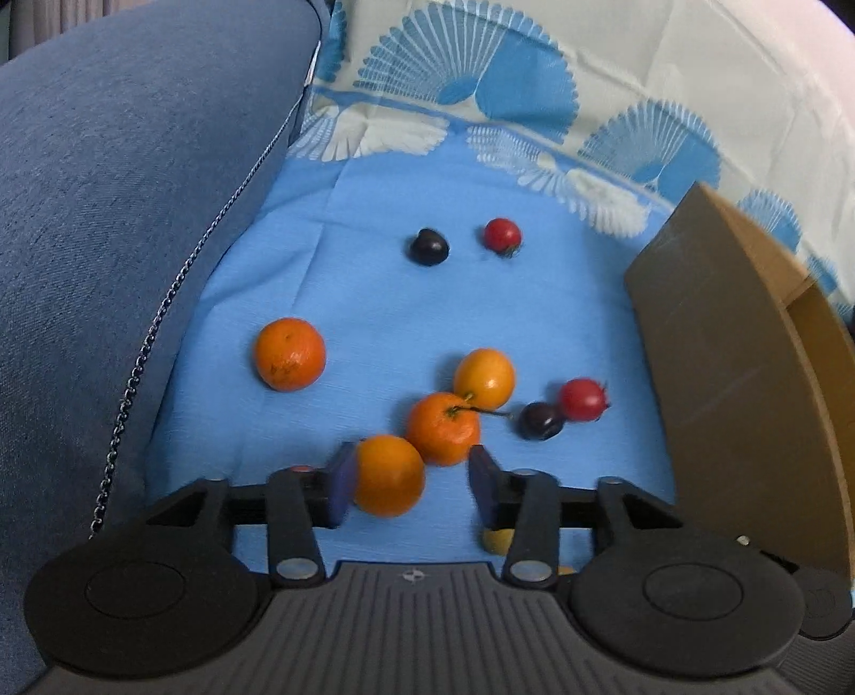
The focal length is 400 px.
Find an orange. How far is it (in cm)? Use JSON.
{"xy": [289, 346], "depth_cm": 19.5}
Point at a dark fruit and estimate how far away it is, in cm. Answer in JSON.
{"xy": [428, 249], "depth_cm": 28.5}
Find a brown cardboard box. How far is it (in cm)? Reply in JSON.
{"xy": [752, 358], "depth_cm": 20.0}
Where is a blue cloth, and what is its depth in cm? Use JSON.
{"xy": [138, 119], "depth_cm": 11.7}
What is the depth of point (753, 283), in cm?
20.6
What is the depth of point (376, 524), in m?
0.186
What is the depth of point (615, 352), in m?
0.309
